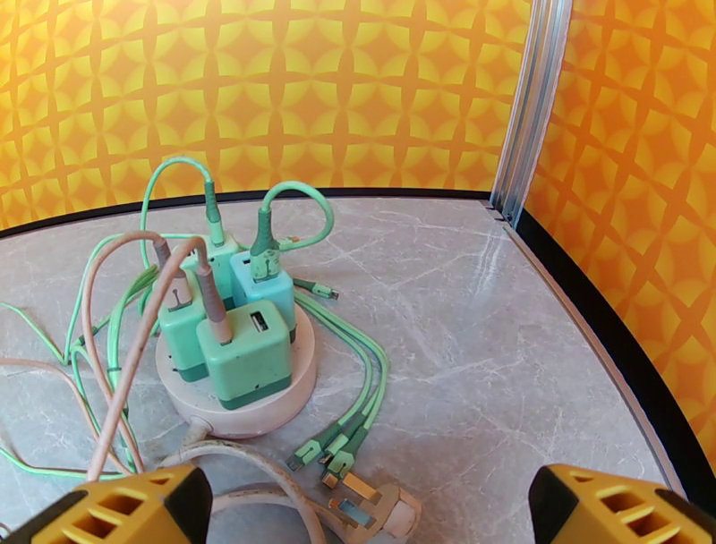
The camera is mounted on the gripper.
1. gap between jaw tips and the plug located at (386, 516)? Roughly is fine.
67 mm
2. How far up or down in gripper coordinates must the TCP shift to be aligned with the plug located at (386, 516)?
64 mm down
